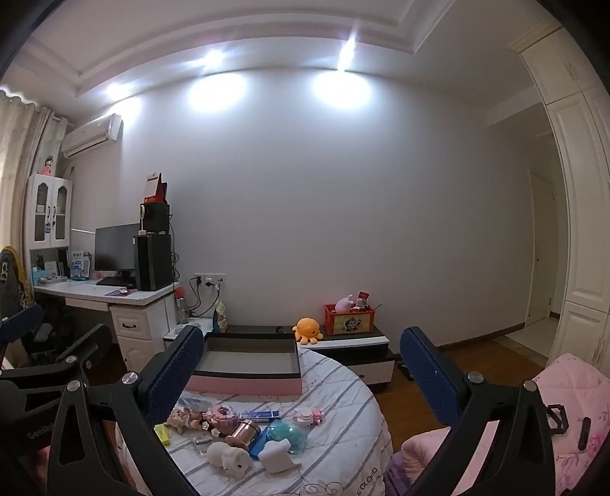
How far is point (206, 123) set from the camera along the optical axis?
155.3 cm

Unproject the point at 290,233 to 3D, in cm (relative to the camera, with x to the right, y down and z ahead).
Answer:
(-6.8, -19.7, 166.7)

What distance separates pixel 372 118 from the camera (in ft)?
5.360

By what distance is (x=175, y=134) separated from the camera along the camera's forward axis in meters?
1.541

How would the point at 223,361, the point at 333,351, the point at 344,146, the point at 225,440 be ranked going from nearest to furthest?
1. the point at 225,440
2. the point at 223,361
3. the point at 333,351
4. the point at 344,146

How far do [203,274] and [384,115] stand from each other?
6.452ft

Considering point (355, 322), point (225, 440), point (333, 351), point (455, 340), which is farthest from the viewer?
point (455, 340)

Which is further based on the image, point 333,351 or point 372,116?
point 372,116

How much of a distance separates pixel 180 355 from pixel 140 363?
154.7cm

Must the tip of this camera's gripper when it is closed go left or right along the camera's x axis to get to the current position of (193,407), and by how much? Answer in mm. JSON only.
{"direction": "left", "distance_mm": 197}

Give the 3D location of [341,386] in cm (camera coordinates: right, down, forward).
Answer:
(9.9, 29.4, 49.4)

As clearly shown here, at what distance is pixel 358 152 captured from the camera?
65.10 inches

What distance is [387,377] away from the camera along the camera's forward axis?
1396 millimetres

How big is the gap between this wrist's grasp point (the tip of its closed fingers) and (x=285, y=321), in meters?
1.640

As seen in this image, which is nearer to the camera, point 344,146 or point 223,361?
point 223,361

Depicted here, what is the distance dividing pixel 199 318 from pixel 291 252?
2.774 feet

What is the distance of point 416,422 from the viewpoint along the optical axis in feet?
3.321

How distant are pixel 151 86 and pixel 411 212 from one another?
2662 millimetres

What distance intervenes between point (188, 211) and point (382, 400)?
191.7 cm

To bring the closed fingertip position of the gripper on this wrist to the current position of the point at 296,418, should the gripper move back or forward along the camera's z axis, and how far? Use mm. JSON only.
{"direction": "forward", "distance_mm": 248}

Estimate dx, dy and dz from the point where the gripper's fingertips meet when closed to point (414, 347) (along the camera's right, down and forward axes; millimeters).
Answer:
(52, 3, -34)

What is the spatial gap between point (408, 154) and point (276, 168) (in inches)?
43.37

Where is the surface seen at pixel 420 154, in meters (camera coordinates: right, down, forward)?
(1.041, -0.922, 1.684)

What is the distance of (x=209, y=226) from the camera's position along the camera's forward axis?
5.324 ft

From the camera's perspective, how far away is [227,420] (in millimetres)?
324

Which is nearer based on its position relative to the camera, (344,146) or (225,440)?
(225,440)

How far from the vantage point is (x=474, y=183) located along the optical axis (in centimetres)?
173.4
